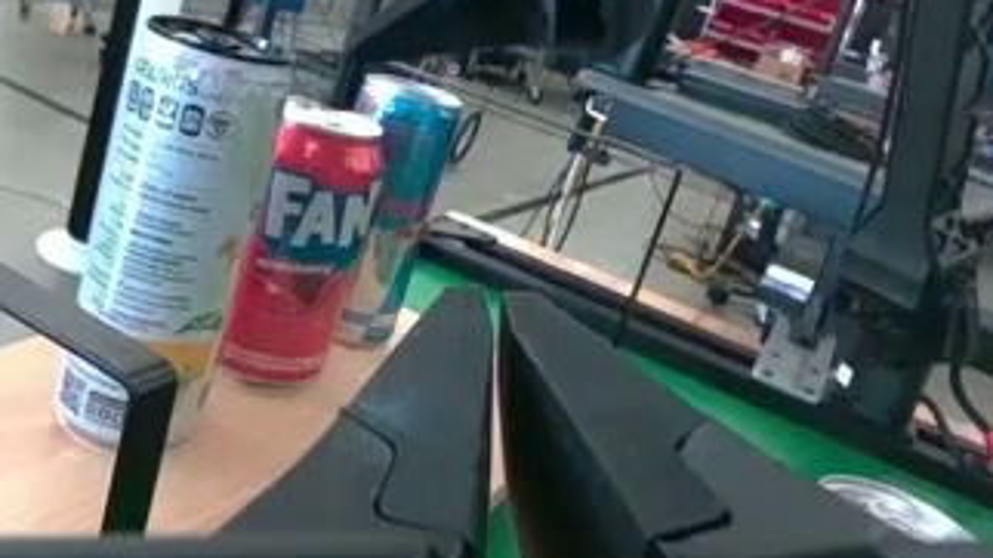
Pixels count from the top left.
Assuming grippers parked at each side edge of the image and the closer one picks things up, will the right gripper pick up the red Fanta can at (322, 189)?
No
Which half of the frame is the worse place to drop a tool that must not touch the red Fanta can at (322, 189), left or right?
Left
